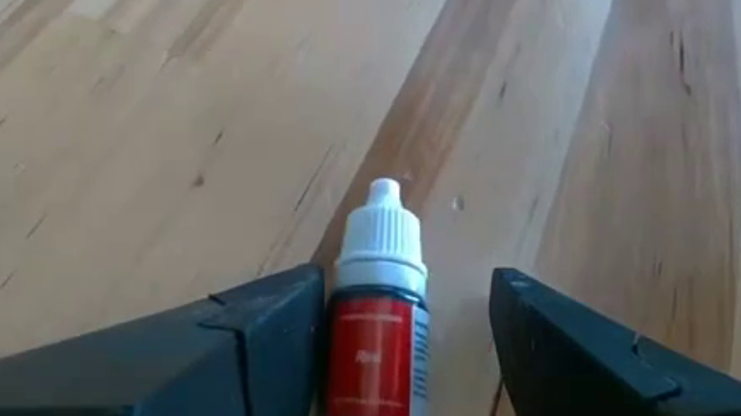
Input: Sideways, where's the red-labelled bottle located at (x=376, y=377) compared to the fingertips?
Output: left: 0.8 centimetres
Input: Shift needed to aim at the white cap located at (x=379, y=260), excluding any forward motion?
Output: left: 0.7 centimetres, then up: 1.0 centimetres
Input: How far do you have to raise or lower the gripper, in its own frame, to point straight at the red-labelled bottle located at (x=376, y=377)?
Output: down: 0.4 centimetres
